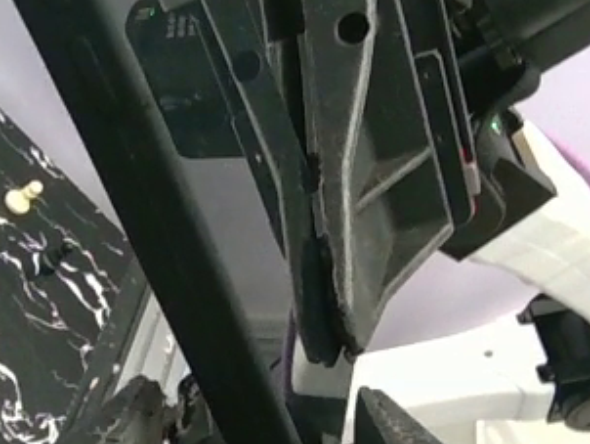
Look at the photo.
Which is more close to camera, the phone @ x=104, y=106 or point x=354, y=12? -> Should be the phone @ x=104, y=106.
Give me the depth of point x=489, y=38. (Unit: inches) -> Somewhere near 11.3 in.
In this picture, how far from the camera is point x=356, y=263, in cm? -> 17.5 cm.
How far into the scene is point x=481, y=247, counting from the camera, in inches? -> Somewhere near 14.7 in.
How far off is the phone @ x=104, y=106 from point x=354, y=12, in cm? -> The distance is about 10.5 cm.
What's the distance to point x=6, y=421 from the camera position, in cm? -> About 52.0 cm.
